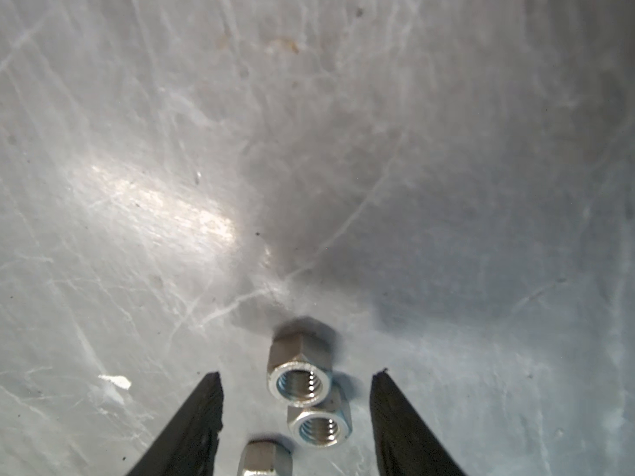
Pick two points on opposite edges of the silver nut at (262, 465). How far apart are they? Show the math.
Real size ≈ 2.5 cm
Edges: (239, 465), (292, 465)
Size in the image = 292 - 239 = 53 px
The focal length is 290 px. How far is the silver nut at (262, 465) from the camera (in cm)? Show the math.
Depth = focal length · real size / size in the image = 290 · 2.5 / 53 = 13.7 cm
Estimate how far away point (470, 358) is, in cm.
11.6
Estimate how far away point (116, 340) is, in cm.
11.7
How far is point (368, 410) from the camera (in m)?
0.130
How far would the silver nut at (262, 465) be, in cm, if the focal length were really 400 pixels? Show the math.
Depth = focal length · real size / size in the image = 400 · 2.5 / 53 = 18.9 cm
